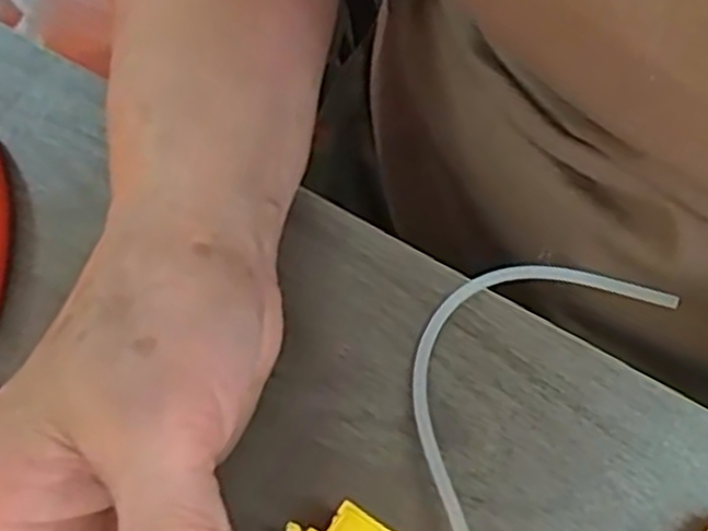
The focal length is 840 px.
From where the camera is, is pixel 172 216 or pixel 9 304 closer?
pixel 172 216

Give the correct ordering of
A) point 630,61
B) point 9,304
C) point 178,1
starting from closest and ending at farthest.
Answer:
point 630,61, point 178,1, point 9,304

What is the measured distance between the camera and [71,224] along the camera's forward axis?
27.8 cm

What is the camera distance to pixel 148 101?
0.223 metres

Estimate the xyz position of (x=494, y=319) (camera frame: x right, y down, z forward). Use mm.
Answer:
(43, 16, 247)

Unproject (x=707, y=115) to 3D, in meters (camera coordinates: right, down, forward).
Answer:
(0.074, -0.031, 0.167)

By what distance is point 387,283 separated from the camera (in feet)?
0.839

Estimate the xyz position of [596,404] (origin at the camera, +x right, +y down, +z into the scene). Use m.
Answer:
(0.071, 0.040, 0.233)

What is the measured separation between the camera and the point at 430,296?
0.252m

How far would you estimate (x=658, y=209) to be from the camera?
220 mm

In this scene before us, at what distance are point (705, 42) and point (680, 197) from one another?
6.1 centimetres

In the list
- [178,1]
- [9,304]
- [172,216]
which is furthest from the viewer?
[9,304]

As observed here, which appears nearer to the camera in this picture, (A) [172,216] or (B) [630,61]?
(B) [630,61]

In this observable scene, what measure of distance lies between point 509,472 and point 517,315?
4.7cm

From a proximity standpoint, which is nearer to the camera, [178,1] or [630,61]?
[630,61]

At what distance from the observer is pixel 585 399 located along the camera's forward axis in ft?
0.767

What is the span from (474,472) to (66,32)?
33.8cm

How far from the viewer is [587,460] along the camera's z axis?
0.227 meters

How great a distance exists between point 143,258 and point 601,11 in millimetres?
111

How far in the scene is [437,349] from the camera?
244 millimetres

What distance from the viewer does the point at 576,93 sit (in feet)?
0.652

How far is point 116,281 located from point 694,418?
15.5cm
